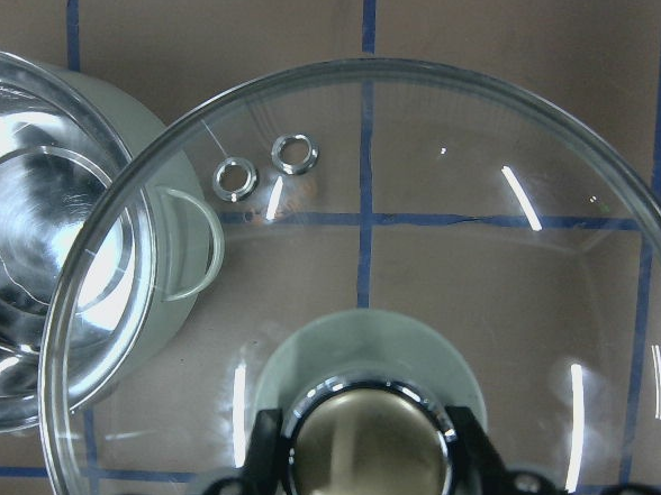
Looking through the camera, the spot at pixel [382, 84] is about 19.4 centimetres away.
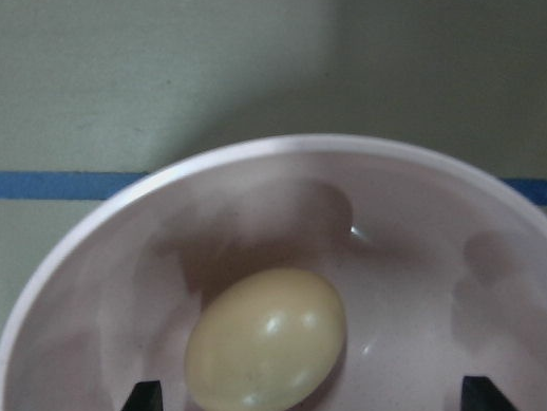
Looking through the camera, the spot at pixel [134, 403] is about 12.9 centimetres away.
